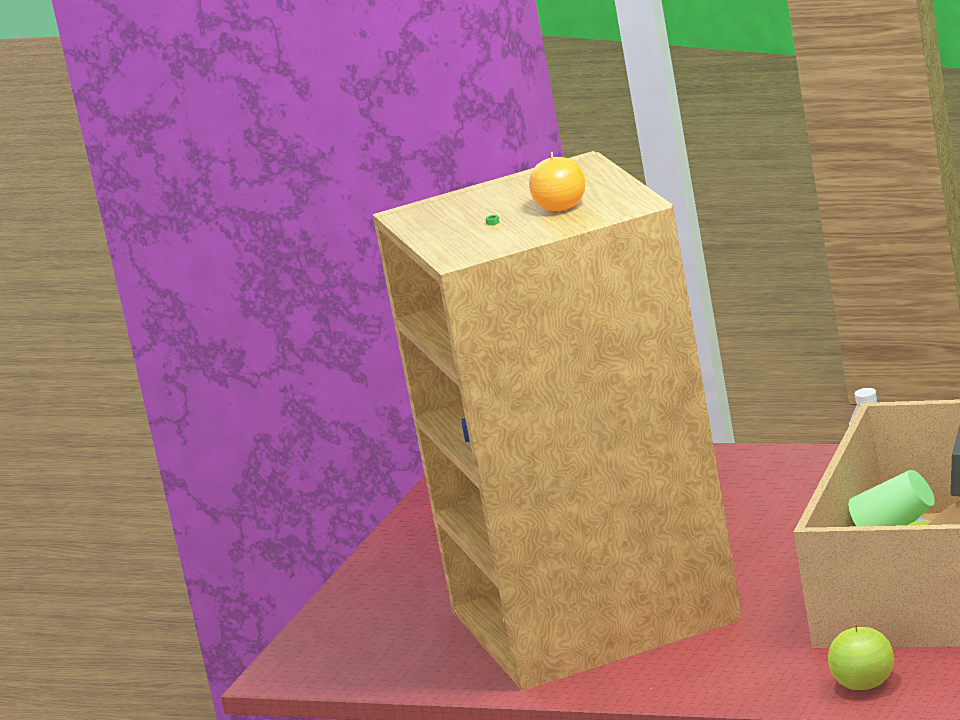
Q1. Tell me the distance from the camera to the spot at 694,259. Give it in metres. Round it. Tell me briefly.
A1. Depth: 6.9 m.

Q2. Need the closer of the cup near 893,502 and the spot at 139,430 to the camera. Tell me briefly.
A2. The cup near 893,502.

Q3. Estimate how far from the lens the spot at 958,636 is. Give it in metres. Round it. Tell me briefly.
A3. Depth: 4.8 m.

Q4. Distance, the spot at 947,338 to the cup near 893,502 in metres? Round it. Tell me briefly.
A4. Close to 2.2 m.

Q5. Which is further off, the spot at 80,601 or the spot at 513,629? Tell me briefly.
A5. The spot at 80,601 is farther.

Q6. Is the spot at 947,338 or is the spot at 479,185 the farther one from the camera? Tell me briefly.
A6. I think the spot at 947,338.

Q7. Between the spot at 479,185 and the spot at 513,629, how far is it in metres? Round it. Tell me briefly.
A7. They're about 0.6 m apart.

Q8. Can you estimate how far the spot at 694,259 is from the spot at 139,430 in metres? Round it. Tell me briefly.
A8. That's roughly 1.5 m.

